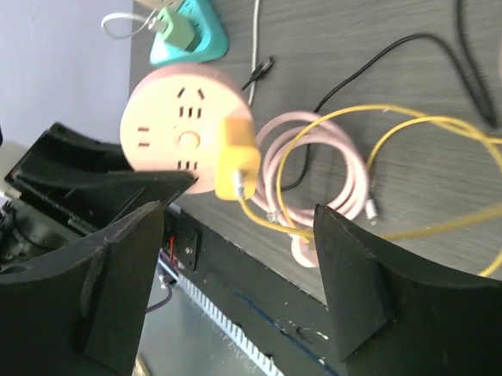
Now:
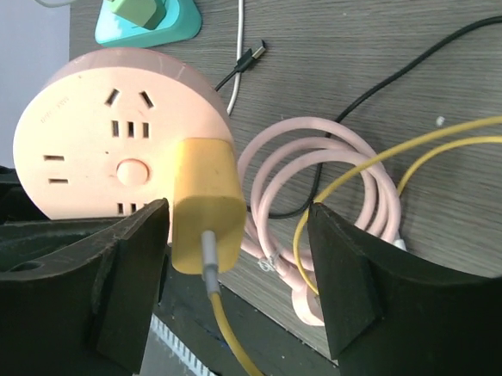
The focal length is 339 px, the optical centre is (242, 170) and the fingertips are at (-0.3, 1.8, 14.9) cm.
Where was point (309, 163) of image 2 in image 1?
[301, 143]
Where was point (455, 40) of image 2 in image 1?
[391, 50]
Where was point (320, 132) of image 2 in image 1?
[309, 122]
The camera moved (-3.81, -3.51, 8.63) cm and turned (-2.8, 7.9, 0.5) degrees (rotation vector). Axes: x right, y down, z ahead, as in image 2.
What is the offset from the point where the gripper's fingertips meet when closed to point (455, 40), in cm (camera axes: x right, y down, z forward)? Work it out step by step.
Same point in image 1: (391, 50)
Lens distortion: small
Corrected for the turn = (391, 50) rotated by (2.8, -7.9, -0.5) degrees = (339, 36)
Disparity in x = 339 − 455 = -116 px
Pixels from centre = 339 − 242 = 97 px
Depth = (focal length × move right − pixels from centre × move ahead) ÷ disparity = (339 × (-3.81) − 97 × 8.63) ÷ (-116) = (-1291.59 − 837.11) ÷ (-116) = -2128.7 ÷ (-116) = 18.4 cm
Right of the camera ≈ 11.7 cm
Down from the camera ≈ -7.2 cm
From the fingertips = (right, down, depth) − fingertips = (11.7, -7.2, 18.4) − (-0.3, 1.8, 14.9) = (12.0, -9.0, 3.5) cm
Between the fingers? no
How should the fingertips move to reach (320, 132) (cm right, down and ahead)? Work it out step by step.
Same point in image 1: (309, 122)
Lens distortion: small
Corrected for the turn = (309, 122) rotated by (2.8, -7.9, -0.5) degrees = (261, 106)
Disparity in x = 261 − 320 = -59 px
Pixels from centre = 261 − 242 = 19 px
Depth = (focal length × move right − pixels from centre × move ahead) ÷ disparity = (339 × (-3.81) − 19 × 8.63) ÷ (-59) = (-1291.59 − 163.97) ÷ (-59) = -1455.56 ÷ (-59) = 24.7 cm
Right of the camera = (x − centre x) × depth ÷ focal length = (320 − 242) × 24.7 ÷ 339 = 5.7 cm
Down from the camera = (y − centre y) × depth ÷ focal length = (132 − 170) × 24.7 ÷ 339 = -2.8 cm
From the fingertips = (right, down, depth) − fingertips = (5.7, -2.8, 24.7) − (-0.3, 1.8, 14.9) = (6.0, -4.6, 9.8) cm
Between the fingers? no
